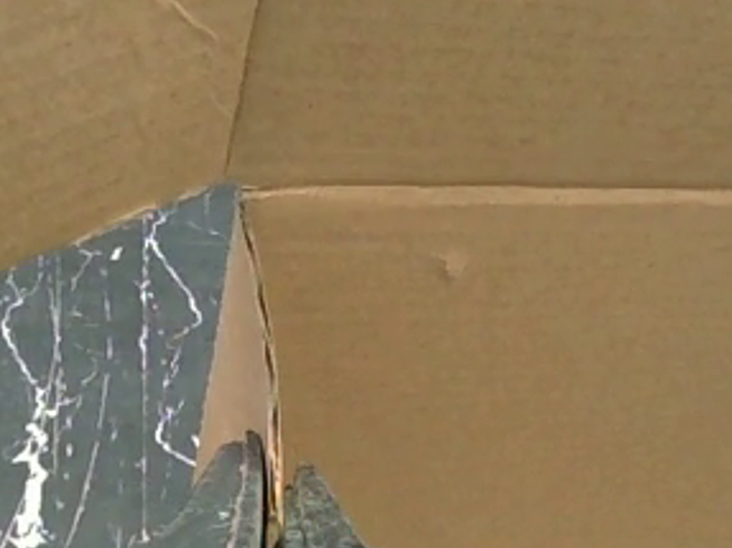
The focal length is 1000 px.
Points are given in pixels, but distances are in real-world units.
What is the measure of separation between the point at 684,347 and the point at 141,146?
117 millimetres

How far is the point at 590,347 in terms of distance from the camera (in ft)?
0.62

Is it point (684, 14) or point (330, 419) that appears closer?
point (684, 14)

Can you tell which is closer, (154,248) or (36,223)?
(36,223)

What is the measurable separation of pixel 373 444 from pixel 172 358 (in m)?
0.26

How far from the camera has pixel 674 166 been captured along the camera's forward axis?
0.539ft

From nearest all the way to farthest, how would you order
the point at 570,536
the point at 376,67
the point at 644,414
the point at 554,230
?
1. the point at 376,67
2. the point at 554,230
3. the point at 644,414
4. the point at 570,536

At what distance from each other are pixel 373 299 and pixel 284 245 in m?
0.02

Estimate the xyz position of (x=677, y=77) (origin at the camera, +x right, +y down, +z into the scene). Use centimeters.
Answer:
(4.5, -2.8, 15.2)

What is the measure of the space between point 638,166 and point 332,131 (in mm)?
52

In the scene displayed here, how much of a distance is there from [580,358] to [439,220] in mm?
49

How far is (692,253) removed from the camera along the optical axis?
7.02 inches

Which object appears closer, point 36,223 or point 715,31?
point 36,223

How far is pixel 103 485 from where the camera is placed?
1.237 ft

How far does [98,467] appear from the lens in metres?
0.38

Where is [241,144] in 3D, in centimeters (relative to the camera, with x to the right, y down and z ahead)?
(-1.7, -1.8, 13.7)

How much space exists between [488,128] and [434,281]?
29 millimetres

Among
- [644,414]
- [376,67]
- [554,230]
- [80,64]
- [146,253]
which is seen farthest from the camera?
[146,253]

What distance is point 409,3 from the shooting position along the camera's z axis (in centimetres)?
13.1

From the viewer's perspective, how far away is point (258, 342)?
14.6cm

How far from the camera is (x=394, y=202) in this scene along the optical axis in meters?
0.15

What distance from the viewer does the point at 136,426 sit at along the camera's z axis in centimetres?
40.0

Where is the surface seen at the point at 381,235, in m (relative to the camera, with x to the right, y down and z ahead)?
(0.002, -0.006, 0.157)
